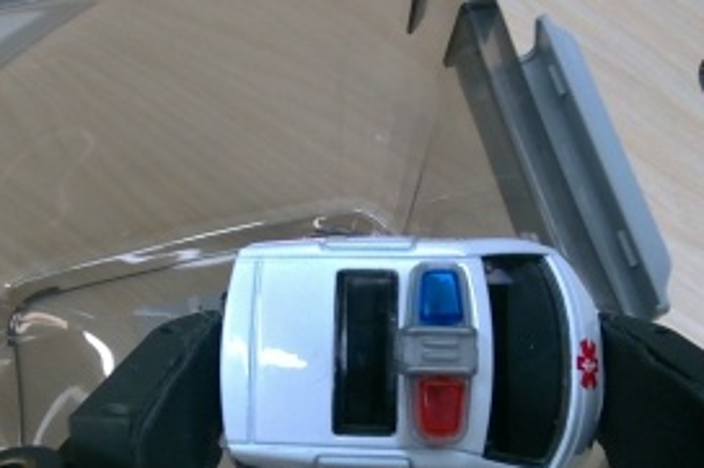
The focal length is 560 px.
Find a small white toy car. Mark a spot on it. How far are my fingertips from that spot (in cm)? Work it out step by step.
Where the fingertips would meet: pixel (403, 342), depth ≈ 11.2 cm
Small white toy car: pixel (374, 355), depth ≈ 8.0 cm
Ahead = object depth - fingertip depth = 8.0 - 11.2 = -3.2 cm
Right of the fingertips ≈ -0.7 cm
Down from the fingertips ≈ 0.0 cm
Distance = sqrt(ahead^2 + right^2 + down^2) = sqrt((-3.2)^2 + (-0.7)^2 + 0.0^2) = 3.3 cm
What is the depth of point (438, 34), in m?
0.17
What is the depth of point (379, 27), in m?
0.31
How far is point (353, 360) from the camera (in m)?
0.08
